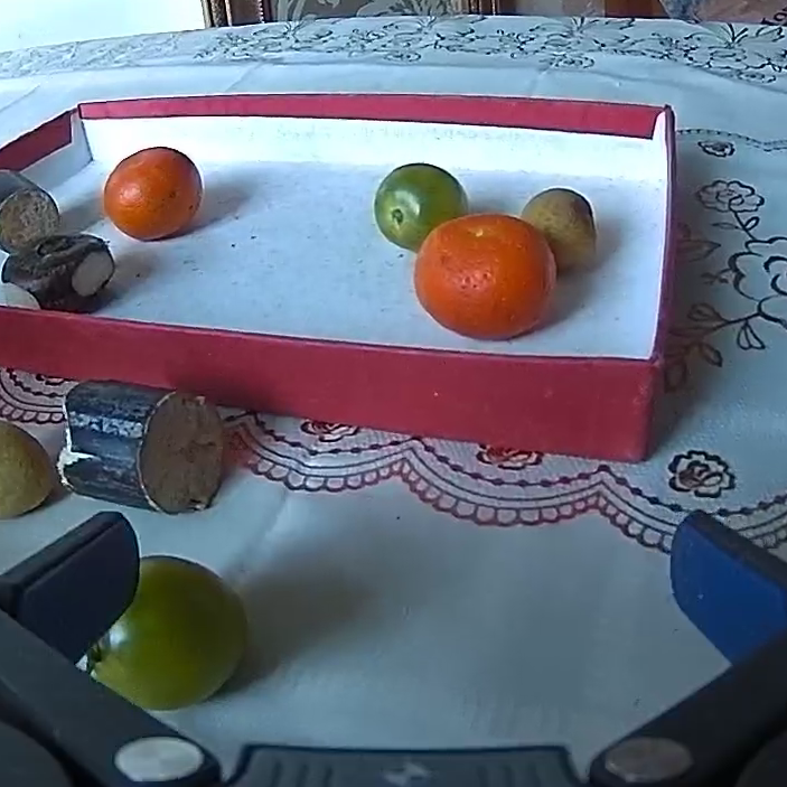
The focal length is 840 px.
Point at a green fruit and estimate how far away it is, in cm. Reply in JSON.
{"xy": [419, 196], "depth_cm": 29.9}
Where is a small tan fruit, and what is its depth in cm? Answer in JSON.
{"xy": [562, 216], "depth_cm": 28.3}
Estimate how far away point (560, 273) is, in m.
0.293
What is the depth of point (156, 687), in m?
0.150
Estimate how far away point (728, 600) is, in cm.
10.2
